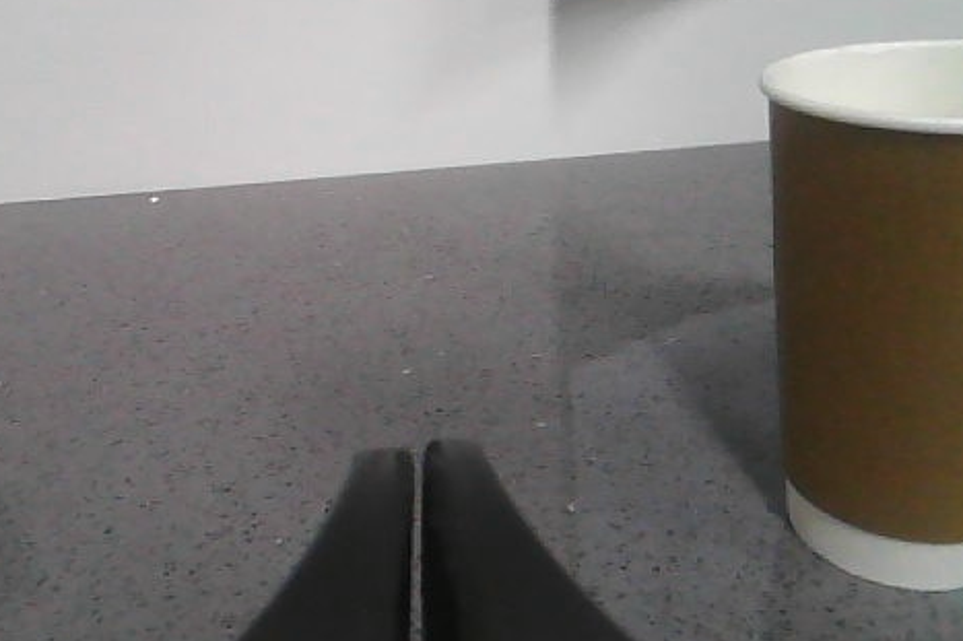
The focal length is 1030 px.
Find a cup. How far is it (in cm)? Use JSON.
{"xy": [916, 320], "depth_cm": 24.5}
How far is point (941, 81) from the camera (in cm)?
29.6
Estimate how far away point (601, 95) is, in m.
0.650
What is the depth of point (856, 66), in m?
0.294
